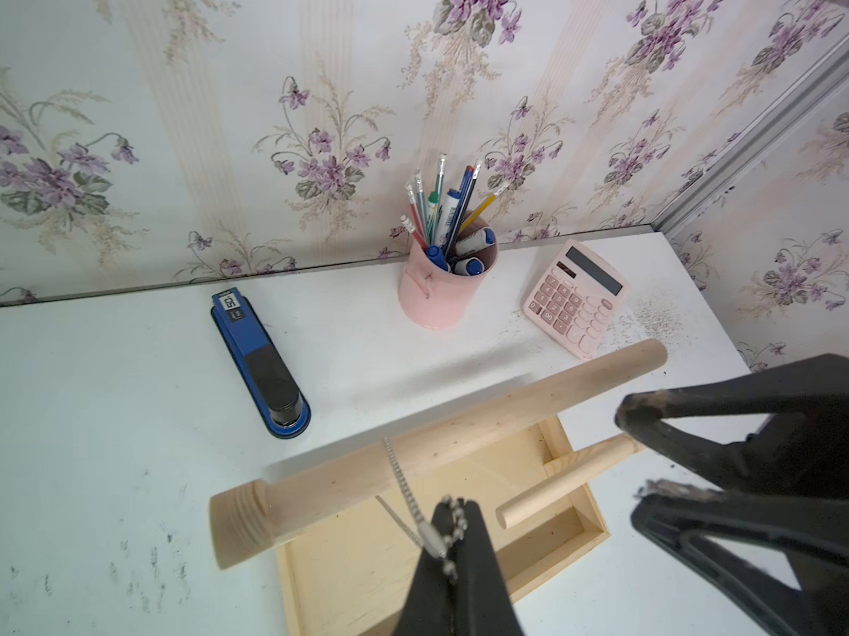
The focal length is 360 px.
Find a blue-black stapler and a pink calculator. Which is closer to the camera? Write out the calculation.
Blue-black stapler: at (271, 385), depth ≈ 31.8 cm
Pink calculator: at (580, 289), depth ≈ 53.8 cm
Compare the depths: 31.8 < 53.8
Answer: blue-black stapler
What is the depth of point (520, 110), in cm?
39.7
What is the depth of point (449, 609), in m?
0.063
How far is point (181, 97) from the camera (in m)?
0.268
